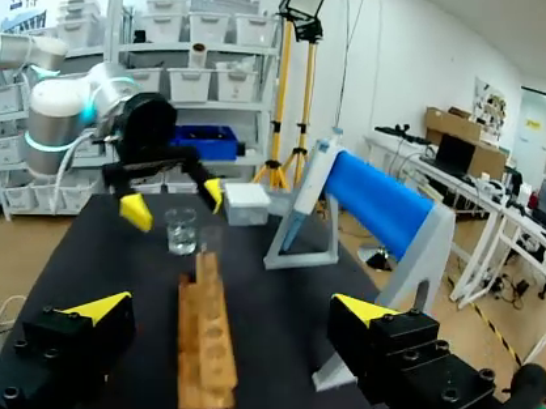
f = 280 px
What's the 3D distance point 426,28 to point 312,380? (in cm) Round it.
About 370 centimetres apart.

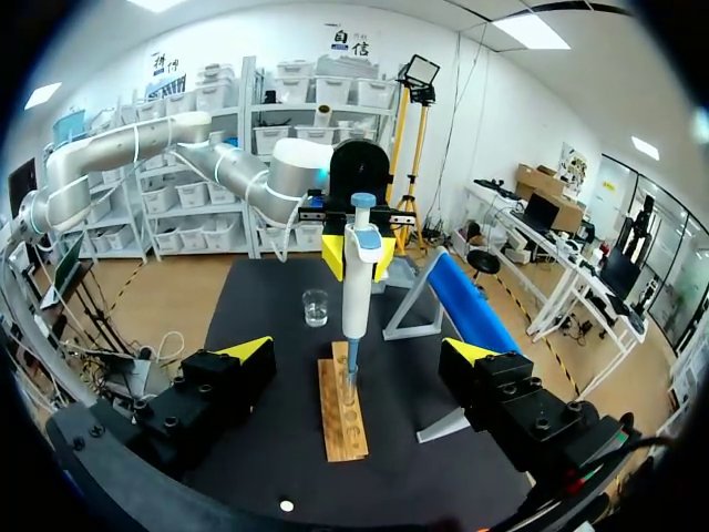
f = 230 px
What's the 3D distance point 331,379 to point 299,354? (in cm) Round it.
About 11 centimetres apart.

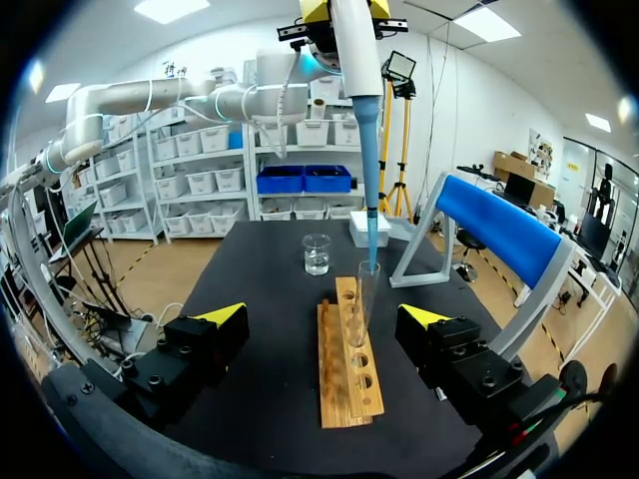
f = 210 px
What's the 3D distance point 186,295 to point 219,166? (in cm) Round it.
About 151 centimetres apart.

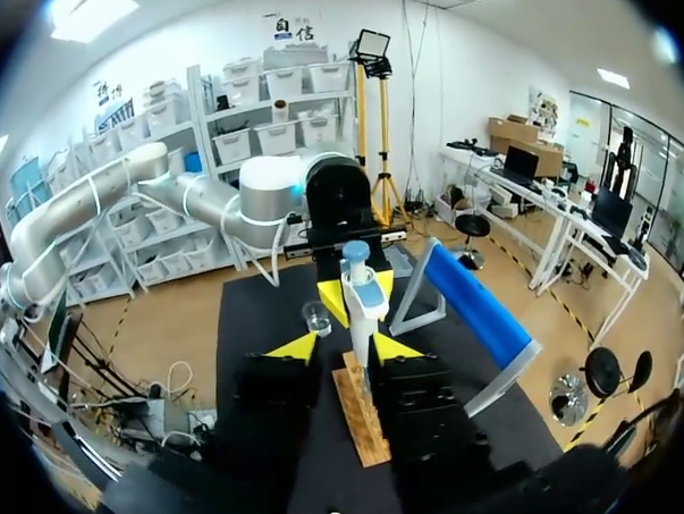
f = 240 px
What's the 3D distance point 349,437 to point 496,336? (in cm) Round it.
About 34 centimetres apart.

